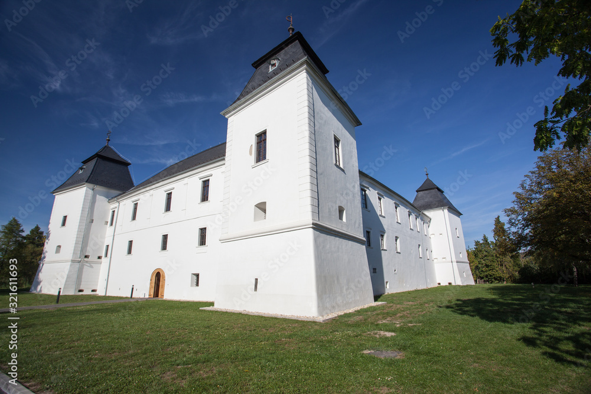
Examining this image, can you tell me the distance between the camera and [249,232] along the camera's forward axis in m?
11.7

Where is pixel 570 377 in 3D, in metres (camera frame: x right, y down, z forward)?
(3.72, 2.44, 3.60)

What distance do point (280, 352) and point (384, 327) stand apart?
3.48 m

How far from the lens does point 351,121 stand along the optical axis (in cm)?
1553

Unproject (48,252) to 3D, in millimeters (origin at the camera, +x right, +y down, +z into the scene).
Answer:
(-23774, 5340, 25531)

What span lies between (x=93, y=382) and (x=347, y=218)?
1068 centimetres

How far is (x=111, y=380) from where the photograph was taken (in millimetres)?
3537

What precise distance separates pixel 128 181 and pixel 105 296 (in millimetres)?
12923

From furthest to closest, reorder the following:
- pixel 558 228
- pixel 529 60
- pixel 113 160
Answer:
pixel 113 160, pixel 558 228, pixel 529 60

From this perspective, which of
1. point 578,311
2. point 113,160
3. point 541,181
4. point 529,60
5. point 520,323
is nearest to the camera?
point 529,60

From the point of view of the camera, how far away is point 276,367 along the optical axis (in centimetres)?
402

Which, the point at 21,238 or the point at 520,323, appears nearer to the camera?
the point at 520,323

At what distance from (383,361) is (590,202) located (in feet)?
42.0

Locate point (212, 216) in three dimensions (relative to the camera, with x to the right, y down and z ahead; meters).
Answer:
(-5.50, 1.29, 17.58)

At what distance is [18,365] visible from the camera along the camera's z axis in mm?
4145

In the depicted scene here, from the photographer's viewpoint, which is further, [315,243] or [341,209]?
[341,209]

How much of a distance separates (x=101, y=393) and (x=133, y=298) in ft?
65.0

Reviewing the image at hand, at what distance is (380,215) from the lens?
21641mm

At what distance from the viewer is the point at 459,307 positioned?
32.6 feet

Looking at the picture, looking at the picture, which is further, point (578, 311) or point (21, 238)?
point (21, 238)

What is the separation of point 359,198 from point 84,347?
1237 cm

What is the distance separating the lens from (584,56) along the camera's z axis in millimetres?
4109

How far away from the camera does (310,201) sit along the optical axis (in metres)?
10.2
